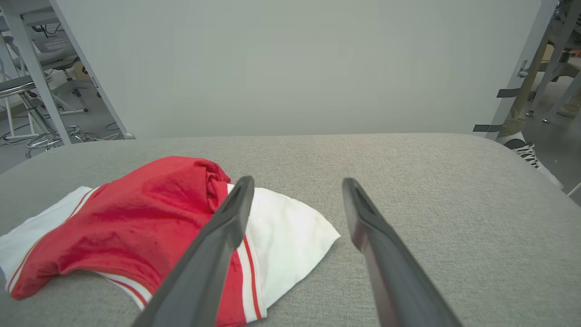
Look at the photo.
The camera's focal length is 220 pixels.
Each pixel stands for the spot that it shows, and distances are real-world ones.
The estimated distance from the spot at pixel [477, 154] to the spot at pixel [317, 276] is 13.6 in.
The estimated distance from the spot at pixel [88, 164] to the spot at pixel [139, 252] is 13.3 in.
The estimated distance from the spot at pixel [375, 215] to the spot at pixel [252, 312] is 6.3 in.
